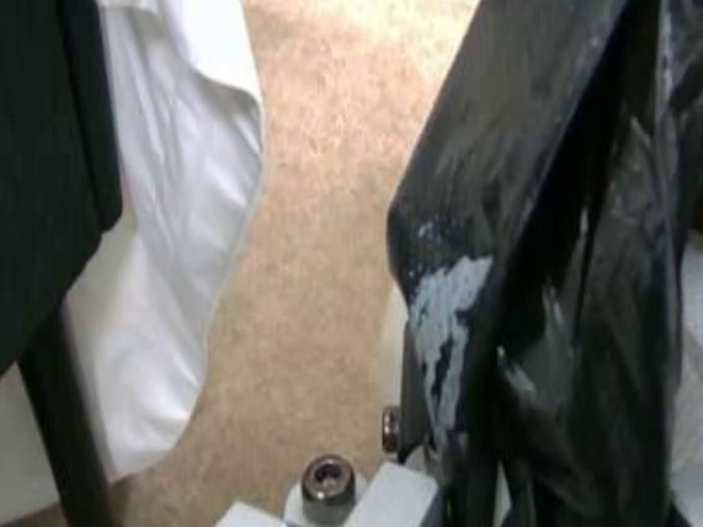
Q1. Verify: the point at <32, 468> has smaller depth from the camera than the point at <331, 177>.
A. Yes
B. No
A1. A

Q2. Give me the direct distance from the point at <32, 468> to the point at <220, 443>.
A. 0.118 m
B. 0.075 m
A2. A

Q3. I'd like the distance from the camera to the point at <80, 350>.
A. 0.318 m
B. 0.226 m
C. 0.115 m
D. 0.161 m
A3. A

